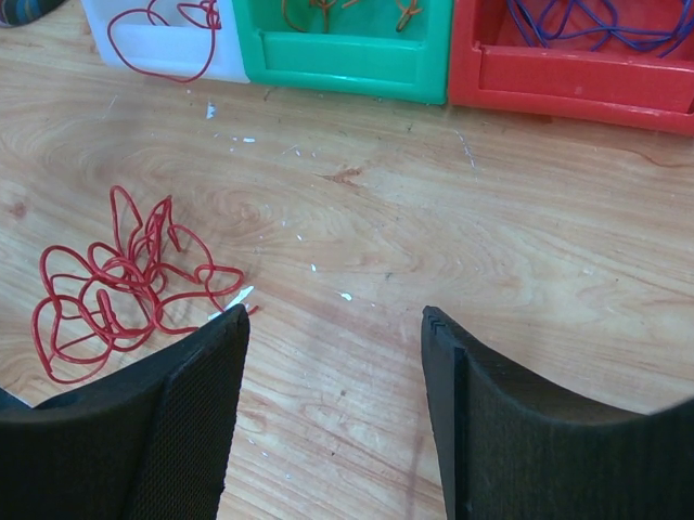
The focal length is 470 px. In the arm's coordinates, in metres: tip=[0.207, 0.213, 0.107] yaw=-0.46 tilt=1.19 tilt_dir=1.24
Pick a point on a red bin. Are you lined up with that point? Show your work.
Red bin: pixel (679, 92)
Where the gripper would land, going straight down: (401, 349)
Offset right in the image ≈ 0.129 m
Offset up in the image ≈ 0.097 m
Image right, in the arm's axes = (cos(yaw), sin(yaw)) = (cos(-0.46), sin(-0.46)) = (0.896, -0.444)
Image up, in the arm's axes = (-sin(yaw), cos(yaw)) = (0.444, 0.896)
Move = offset right × image right + offset up × image up = 0.129 × (0.896, -0.444) + 0.097 × (0.444, 0.896) = (0.159, 0.030) m
New position = tip + move = (0.207, 0.213) + (0.159, 0.030) = (0.366, 0.243) m
Length of the move = √(0.159² + 0.030²) = 0.162 m
Lined up (within 0.02 m)? 0.162 ≥ 0.02, so no
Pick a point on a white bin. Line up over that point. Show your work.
White bin: pixel (165, 49)
Where the gripper would land, going straight down: (401, 349)
Offset right in the image ≈ -0.136 m
Offset up in the image ≈ 0.185 m
Image right, in the arm's axes = (cos(yaw), sin(yaw)) = (cos(-0.46), sin(-0.46)) = (0.896, -0.444)
Image up, in the arm's axes = (-sin(yaw), cos(yaw)) = (0.444, 0.896)
Move = offset right × image right + offset up × image up = -0.136 × (0.896, -0.444) + 0.185 × (0.444, 0.896) = (-0.040, 0.226) m
New position = tip + move = (0.207, 0.213) + (-0.040, 0.226) = (0.167, 0.439) m
Length of the move = √((-0.040)² + 0.226²) = 0.230 m
Already lined up (within 0.02 m)? 0.230 ≥ 0.02, so no
